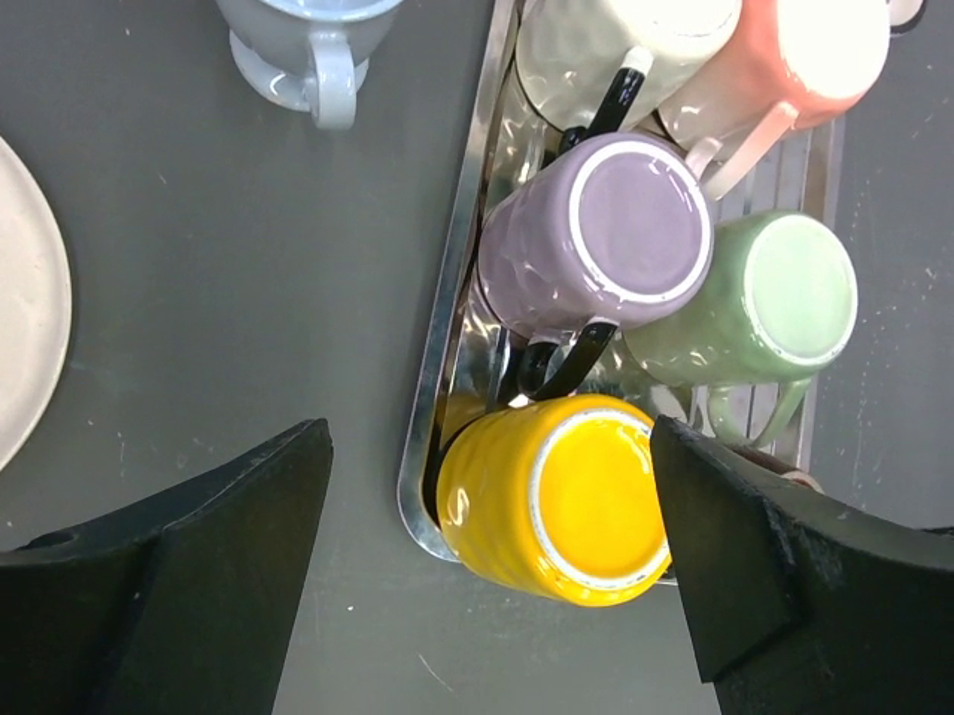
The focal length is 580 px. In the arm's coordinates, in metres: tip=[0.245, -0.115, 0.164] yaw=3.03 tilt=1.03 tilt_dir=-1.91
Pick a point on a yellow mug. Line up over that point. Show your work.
Yellow mug: pixel (547, 505)
Going straight down, the gripper lands at: (383, 430)
Error right in the image ~ 0.045 m
Error up in the image ~ -0.027 m
Image right, in the arm's axes = (cos(yaw), sin(yaw)) = (cos(3.03), sin(3.03)) = (-0.994, 0.111)
Image up, in the arm's axes = (-sin(yaw), cos(yaw)) = (-0.111, -0.994)
Move = error right * image right + error up * image up = 0.045 * (-0.994, 0.111) + (-0.027) * (-0.111, -0.994) = (-0.042, 0.032) m
New position = tip + move = (0.245, -0.115) + (-0.042, 0.032) = (0.203, -0.083) m
Distance to move = sqrt((-0.042)**2 + 0.032**2) = 0.053 m
Lined up to begin with (within 0.02 m)? 0.053 >= 0.02, so no
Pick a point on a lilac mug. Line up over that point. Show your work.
Lilac mug: pixel (598, 249)
Going straight down, the gripper lands at: (383, 430)
Error right in the image ~ 0.070 m
Error up in the image ~ 0.074 m
Image right, in the arm's axes = (cos(yaw), sin(yaw)) = (cos(3.03), sin(3.03)) = (-0.994, 0.111)
Image up, in the arm's axes = (-sin(yaw), cos(yaw)) = (-0.111, -0.994)
Move = error right * image right + error up * image up = 0.070 * (-0.994, 0.111) + 0.074 * (-0.111, -0.994) = (-0.078, -0.066) m
New position = tip + move = (0.245, -0.115) + (-0.078, -0.066) = (0.167, -0.181) m
Distance to move = sqrt((-0.078)**2 + (-0.066)**2) = 0.102 m
Lined up to begin with (within 0.02 m)? 0.102 >= 0.02, so no
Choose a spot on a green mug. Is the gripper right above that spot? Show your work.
Green mug: pixel (769, 319)
Going straight down, the gripper lands at: (383, 430)
Error right in the image ~ 0.157 m
Error up in the image ~ 0.051 m
Image right, in the arm's axes = (cos(yaw), sin(yaw)) = (cos(3.03), sin(3.03)) = (-0.994, 0.111)
Image up, in the arm's axes = (-sin(yaw), cos(yaw)) = (-0.111, -0.994)
Move = error right * image right + error up * image up = 0.157 * (-0.994, 0.111) + 0.051 * (-0.111, -0.994) = (-0.162, -0.033) m
New position = tip + move = (0.245, -0.115) + (-0.162, -0.033) = (0.083, -0.148) m
Distance to move = sqrt((-0.162)**2 + (-0.033)**2) = 0.165 m
Lined up (within 0.02 m)? 0.165 >= 0.02, so no
